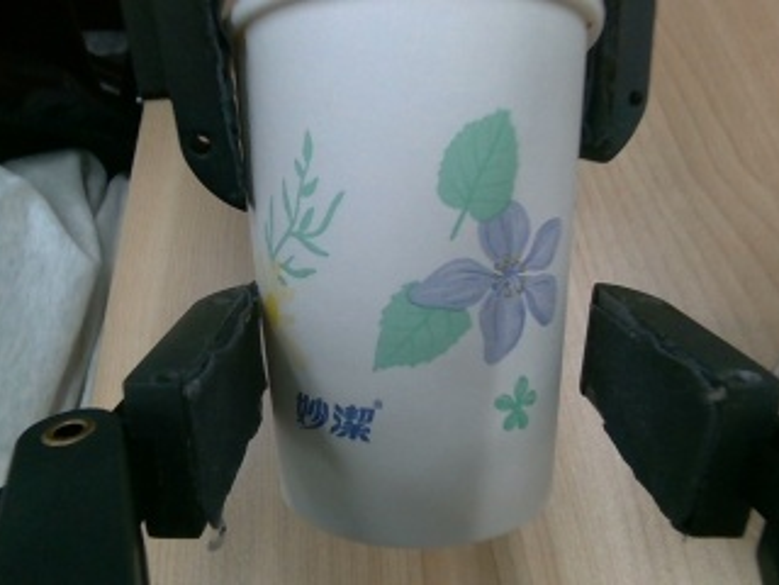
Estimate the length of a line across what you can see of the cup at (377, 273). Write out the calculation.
Physical size ~ 4.7 cm
Edge pixels: (256, 273), (565, 273)
Size in the image = 565 - 256 = 309 px
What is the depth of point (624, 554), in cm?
14.5
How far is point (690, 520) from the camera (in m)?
0.067
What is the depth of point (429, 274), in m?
0.070
